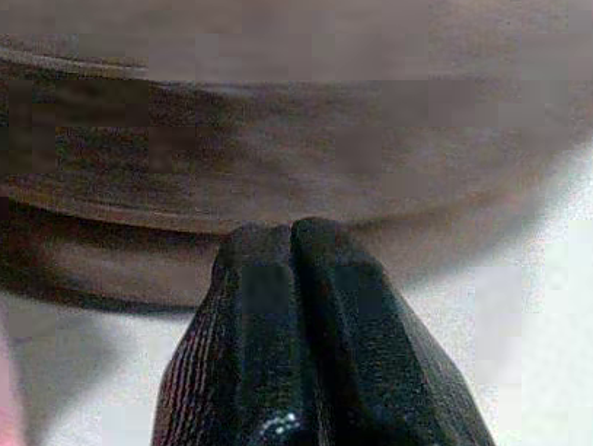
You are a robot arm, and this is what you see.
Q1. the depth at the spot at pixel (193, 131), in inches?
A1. Approximately 11.7 in.

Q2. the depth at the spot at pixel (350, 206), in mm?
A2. It's about 384 mm away.

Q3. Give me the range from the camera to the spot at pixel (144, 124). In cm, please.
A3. Somewhere near 28.8 cm.

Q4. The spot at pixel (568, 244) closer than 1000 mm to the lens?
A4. Yes

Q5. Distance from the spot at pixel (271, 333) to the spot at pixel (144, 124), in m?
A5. Roughly 0.242 m.

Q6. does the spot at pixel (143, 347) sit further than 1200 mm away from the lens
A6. No

